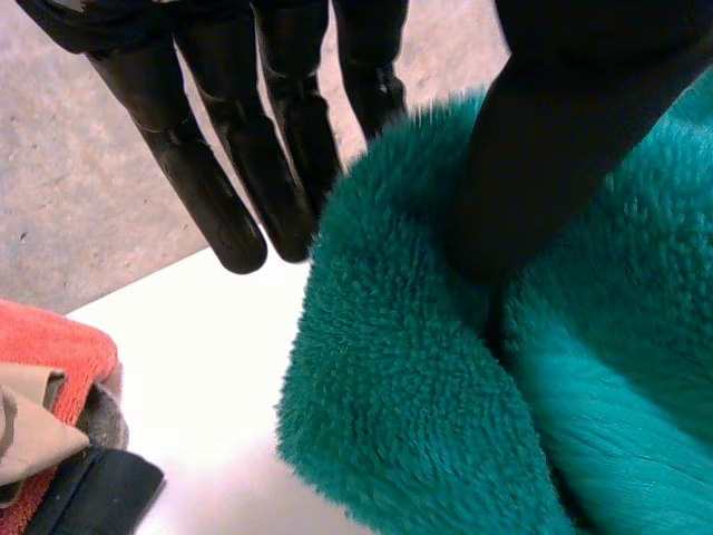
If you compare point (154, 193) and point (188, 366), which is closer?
point (188, 366)

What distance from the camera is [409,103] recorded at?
741mm

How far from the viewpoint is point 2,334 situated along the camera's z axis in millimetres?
256

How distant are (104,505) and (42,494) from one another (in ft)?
0.085

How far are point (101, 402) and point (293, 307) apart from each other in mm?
156

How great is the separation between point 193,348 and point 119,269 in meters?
0.255

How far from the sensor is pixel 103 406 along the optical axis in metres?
0.261

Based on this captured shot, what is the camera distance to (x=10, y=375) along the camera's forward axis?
213mm

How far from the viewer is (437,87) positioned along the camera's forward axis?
77.1 centimetres

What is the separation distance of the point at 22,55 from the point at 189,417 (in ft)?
1.369

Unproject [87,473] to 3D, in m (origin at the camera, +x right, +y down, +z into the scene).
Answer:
(-0.127, 0.095, 0.204)

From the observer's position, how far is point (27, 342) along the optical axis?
0.258 m

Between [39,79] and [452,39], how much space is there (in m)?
0.627

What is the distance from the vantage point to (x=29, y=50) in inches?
17.21

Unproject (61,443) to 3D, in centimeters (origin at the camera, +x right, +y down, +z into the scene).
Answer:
(-13.3, 7.8, 19.5)

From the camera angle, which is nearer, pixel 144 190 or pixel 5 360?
pixel 5 360

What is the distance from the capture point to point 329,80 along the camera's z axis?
2.107 ft

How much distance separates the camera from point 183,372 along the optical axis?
1.044ft

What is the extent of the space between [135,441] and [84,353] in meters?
0.065

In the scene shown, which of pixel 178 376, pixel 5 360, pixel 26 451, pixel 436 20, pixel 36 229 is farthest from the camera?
pixel 436 20

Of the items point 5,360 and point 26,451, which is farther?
point 5,360

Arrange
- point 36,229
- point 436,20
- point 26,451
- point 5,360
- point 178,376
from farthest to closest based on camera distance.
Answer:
point 436,20 → point 36,229 → point 178,376 → point 5,360 → point 26,451

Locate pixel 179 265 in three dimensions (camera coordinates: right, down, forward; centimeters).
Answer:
(-22.5, -0.7, 55.2)
